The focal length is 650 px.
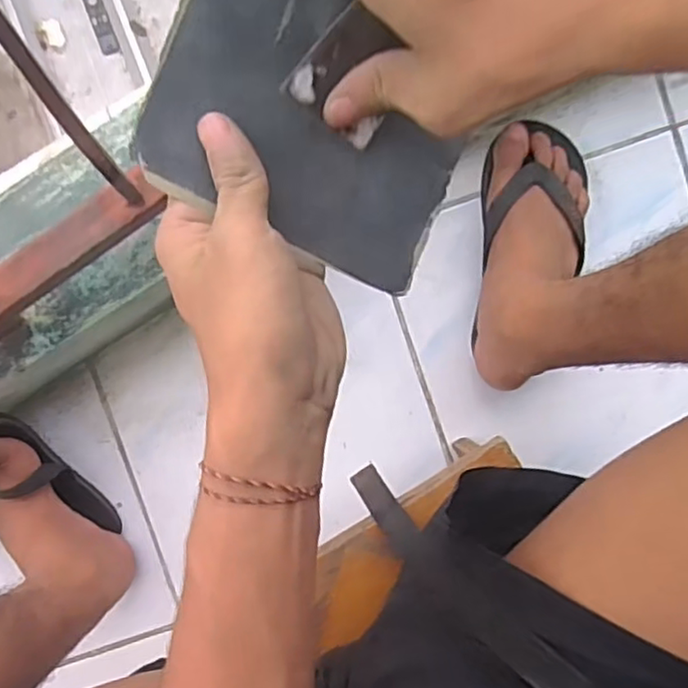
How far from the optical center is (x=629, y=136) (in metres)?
0.660

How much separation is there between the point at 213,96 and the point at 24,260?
0.760 feet

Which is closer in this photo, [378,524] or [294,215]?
[294,215]

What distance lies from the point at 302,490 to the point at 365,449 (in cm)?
37.4

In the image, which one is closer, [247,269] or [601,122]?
[247,269]

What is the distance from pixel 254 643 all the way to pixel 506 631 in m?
0.181

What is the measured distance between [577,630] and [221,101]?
0.319 m

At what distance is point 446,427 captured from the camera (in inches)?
25.21

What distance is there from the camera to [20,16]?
4.977 ft

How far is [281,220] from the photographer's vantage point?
11.33 inches

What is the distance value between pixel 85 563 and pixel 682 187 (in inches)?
25.41

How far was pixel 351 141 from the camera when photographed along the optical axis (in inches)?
11.61

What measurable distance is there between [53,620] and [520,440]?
1.440 feet

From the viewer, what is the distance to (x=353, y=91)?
0.899 ft

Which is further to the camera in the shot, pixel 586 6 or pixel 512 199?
pixel 512 199

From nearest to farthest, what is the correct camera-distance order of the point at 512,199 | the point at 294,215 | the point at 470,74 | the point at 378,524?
the point at 470,74
the point at 294,215
the point at 378,524
the point at 512,199

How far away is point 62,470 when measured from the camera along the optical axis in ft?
1.828

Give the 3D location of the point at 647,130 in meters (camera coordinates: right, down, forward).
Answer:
(0.284, -0.200, 0.659)

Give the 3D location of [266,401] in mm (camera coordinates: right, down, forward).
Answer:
(-29, 22, 239)

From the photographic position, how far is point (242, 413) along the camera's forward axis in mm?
239

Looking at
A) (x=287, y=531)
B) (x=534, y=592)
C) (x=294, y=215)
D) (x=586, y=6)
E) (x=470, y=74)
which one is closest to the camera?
(x=586, y=6)

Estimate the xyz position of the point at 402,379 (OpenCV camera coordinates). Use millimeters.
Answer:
(55, 36, 639)

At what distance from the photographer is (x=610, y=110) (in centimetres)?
64.9
